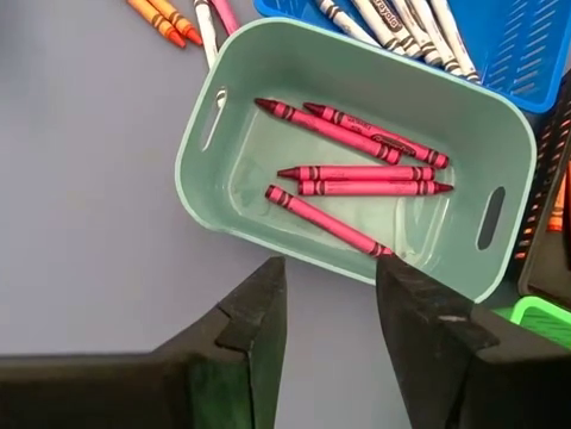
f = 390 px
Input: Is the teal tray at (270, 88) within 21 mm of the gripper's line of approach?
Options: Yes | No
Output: No
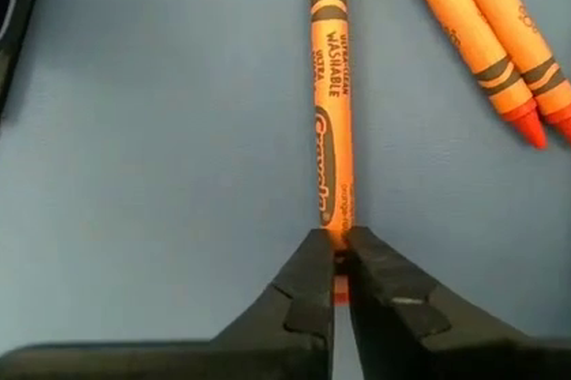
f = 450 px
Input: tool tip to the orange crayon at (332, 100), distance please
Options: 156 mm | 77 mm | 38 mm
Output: 38 mm
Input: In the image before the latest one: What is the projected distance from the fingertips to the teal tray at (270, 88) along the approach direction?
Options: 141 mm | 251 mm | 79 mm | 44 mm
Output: 141 mm
